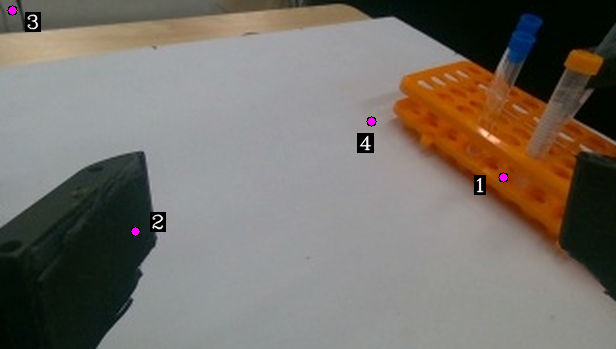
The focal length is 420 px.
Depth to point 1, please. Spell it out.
thirty-four centimetres

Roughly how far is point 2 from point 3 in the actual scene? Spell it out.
one hundred sixty-four centimetres

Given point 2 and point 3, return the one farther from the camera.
point 3

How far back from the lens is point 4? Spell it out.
forty-one centimetres

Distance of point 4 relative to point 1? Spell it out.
thirteen centimetres

